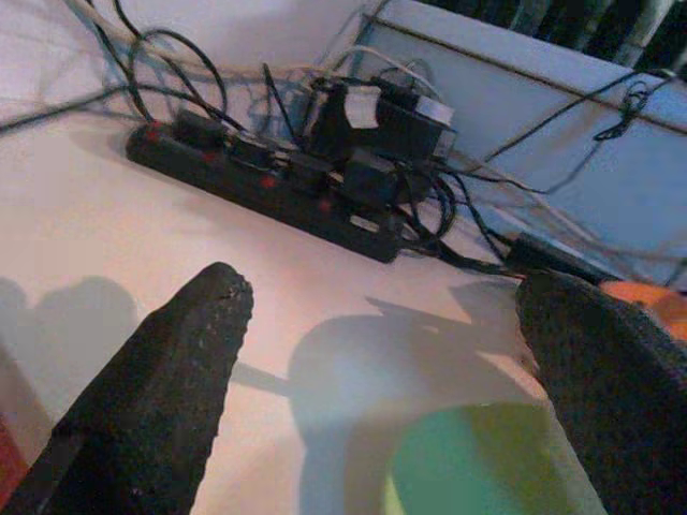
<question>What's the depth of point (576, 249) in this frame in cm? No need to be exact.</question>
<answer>52 centimetres.</answer>
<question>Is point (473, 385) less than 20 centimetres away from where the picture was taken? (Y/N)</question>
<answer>N.</answer>
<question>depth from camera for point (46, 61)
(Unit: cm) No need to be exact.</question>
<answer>37 centimetres.</answer>
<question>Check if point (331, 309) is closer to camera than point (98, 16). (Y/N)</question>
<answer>Y.</answer>
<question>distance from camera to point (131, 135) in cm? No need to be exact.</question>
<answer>35 centimetres.</answer>
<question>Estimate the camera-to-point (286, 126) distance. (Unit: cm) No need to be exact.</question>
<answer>59 centimetres.</answer>
